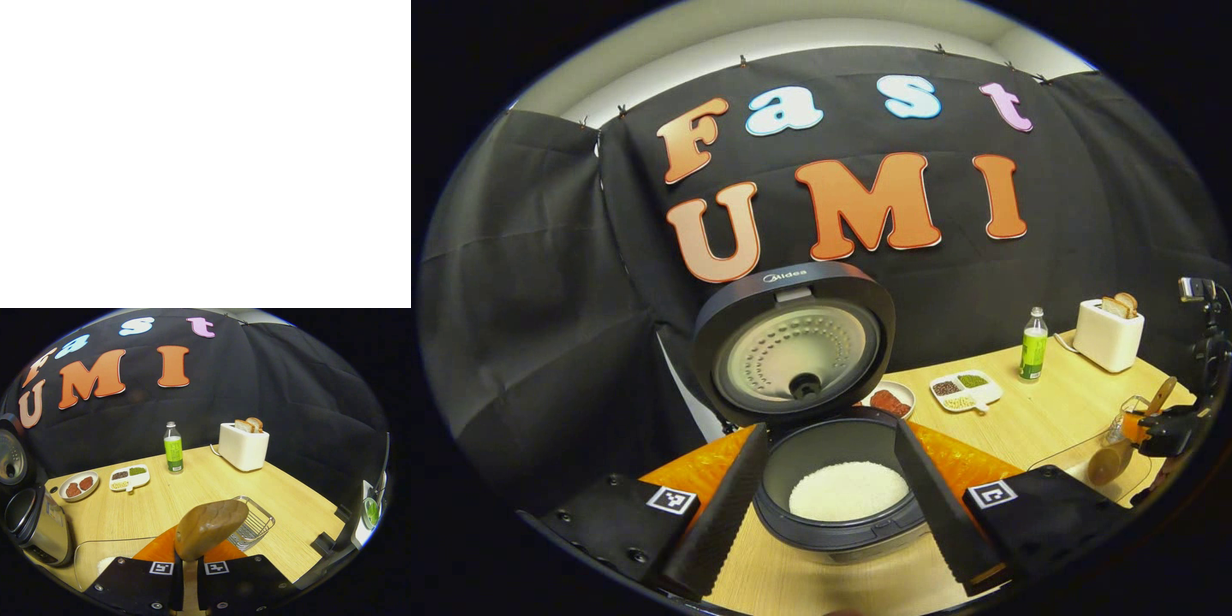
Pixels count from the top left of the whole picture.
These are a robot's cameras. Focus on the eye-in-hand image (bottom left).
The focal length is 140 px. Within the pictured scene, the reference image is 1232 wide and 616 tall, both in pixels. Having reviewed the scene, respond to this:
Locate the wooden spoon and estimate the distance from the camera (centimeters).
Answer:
[209,527], 6.8 centimeters

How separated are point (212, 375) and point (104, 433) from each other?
0.656 meters

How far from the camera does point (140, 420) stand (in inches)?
22.29

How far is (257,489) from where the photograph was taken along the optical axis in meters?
0.408

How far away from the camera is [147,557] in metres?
0.069

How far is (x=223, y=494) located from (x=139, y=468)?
34.9 centimetres

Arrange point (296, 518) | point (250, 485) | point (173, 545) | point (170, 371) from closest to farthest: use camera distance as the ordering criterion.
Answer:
point (173, 545)
point (296, 518)
point (250, 485)
point (170, 371)

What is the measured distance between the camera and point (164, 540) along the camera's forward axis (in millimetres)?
98

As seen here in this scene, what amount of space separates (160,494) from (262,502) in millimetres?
299

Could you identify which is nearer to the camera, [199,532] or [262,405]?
[199,532]

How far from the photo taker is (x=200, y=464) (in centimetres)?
56.3

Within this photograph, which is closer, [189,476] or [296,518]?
[296,518]

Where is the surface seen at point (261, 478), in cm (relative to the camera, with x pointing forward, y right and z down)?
(46.7, 20.4, 6.6)

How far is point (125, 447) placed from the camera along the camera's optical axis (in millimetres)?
592

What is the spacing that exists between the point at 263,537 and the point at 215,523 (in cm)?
26.4

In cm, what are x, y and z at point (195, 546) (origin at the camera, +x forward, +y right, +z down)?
(7.2, -0.5, 6.1)

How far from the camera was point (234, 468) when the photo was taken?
536mm

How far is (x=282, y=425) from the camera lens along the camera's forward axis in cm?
74.6
